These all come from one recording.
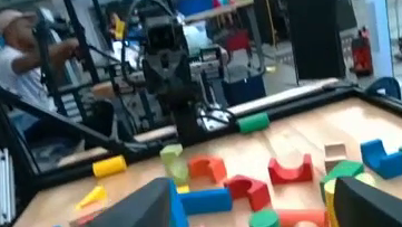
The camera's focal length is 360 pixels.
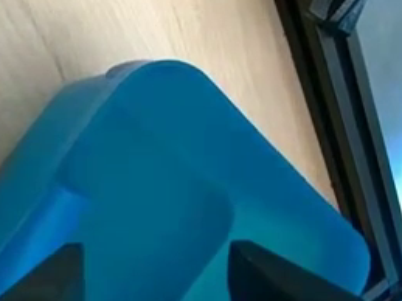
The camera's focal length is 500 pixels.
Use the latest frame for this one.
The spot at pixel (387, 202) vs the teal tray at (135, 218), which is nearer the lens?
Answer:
I'd say the teal tray at (135, 218).
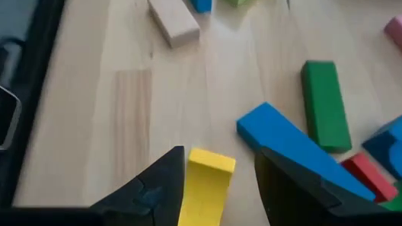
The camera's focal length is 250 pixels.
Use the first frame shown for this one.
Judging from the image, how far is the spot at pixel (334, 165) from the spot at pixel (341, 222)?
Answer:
The distance is about 41.6 cm.
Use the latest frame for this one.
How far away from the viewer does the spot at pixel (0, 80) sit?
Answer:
The spot at pixel (0, 80) sits about 19.4 cm away.
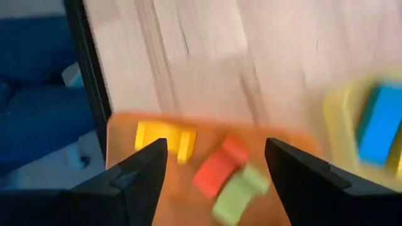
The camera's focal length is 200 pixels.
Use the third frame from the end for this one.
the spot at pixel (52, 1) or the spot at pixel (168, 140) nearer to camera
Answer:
The spot at pixel (52, 1) is the nearer one.
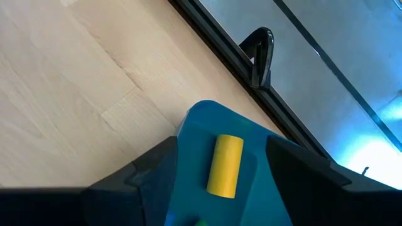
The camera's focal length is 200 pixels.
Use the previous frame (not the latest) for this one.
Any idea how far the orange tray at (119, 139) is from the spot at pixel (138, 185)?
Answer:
Around 15.9 cm, point to point.
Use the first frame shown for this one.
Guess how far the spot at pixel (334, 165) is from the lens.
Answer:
Approximately 48.7 cm.
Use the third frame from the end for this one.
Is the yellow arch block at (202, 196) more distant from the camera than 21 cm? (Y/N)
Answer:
N
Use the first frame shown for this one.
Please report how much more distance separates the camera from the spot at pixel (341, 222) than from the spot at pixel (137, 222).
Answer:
The gap is 2.4 cm.
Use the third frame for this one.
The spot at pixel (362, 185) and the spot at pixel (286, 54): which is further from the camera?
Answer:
The spot at pixel (286, 54) is more distant.
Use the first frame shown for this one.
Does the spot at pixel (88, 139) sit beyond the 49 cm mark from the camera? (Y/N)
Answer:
Y
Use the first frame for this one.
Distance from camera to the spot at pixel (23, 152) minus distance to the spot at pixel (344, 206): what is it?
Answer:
By about 66.7 cm.
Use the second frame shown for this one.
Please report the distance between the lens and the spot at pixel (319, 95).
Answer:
25.3 cm.
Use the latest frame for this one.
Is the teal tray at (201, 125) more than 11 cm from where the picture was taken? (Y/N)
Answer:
Y
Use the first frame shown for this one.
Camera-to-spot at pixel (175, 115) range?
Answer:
Around 75.1 cm.
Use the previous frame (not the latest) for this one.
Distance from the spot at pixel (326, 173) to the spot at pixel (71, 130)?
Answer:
~73.2 cm
